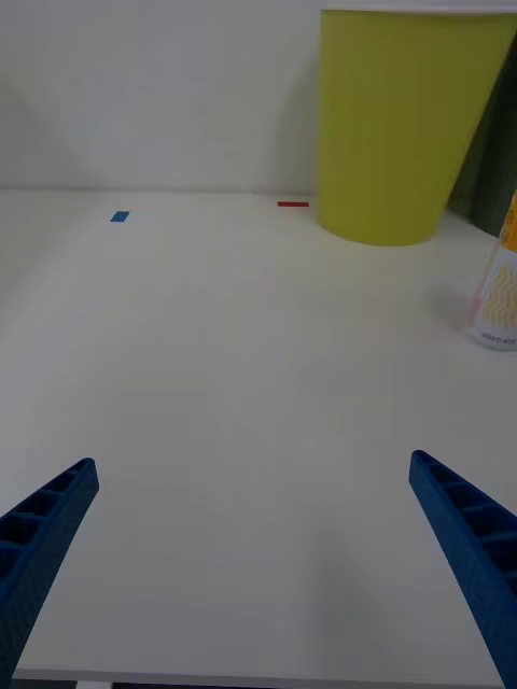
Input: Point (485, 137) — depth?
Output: 56.4 cm
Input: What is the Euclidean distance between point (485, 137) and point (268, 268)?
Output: 36.5 cm
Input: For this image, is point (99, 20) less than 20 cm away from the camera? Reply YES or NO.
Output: NO
